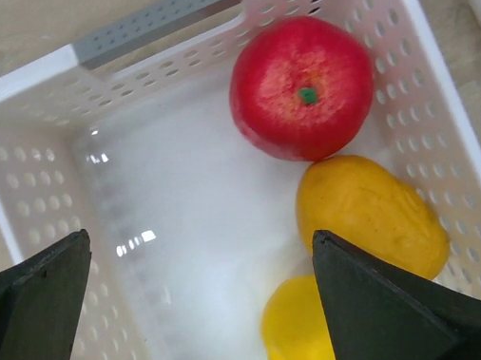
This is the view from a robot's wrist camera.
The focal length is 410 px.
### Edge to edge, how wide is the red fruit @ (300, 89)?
2.6 inches

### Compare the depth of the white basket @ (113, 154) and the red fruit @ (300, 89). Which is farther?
the white basket

